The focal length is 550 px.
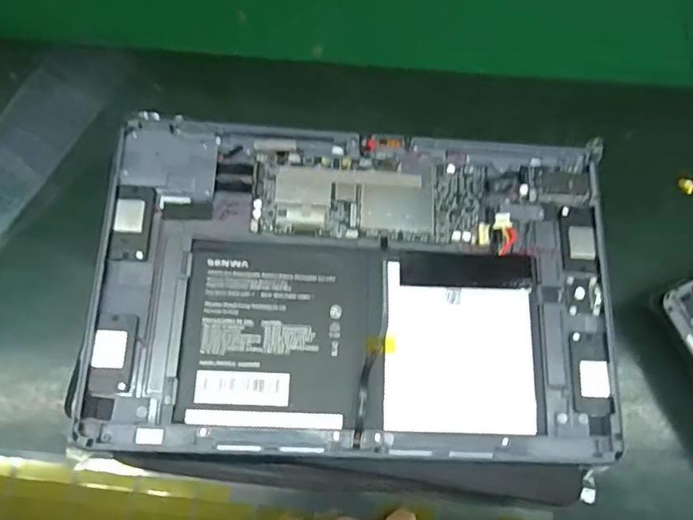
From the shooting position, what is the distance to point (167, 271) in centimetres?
27.3

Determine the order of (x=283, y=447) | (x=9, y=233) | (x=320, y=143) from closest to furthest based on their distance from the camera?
(x=283, y=447)
(x=320, y=143)
(x=9, y=233)

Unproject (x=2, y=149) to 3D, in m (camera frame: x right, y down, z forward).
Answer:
(-0.211, -0.067, 0.347)

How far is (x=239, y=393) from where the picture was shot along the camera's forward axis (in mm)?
254

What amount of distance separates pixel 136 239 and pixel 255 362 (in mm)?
86

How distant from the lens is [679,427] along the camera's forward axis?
0.314m

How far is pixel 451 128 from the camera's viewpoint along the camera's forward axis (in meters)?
0.378

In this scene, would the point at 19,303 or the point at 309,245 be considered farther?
the point at 19,303

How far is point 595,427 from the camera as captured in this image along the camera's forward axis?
26.0cm

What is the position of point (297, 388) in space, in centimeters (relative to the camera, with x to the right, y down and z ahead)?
(-2.3, 6.1, 25.7)

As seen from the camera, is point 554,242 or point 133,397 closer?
point 133,397

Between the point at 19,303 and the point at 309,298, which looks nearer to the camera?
the point at 309,298

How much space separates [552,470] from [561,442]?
14 mm

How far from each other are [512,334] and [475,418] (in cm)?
4.6

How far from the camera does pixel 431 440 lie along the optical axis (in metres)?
0.252

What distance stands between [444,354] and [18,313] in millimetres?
249

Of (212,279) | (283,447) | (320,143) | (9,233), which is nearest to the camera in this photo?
(283,447)

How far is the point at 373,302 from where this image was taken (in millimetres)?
272

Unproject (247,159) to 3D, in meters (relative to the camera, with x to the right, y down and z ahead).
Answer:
(-0.053, -0.052, 0.296)

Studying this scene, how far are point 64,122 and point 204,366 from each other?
205mm

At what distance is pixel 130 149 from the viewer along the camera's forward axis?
29.1 centimetres

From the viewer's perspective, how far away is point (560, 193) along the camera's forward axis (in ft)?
0.991

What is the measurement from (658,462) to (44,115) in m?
0.429
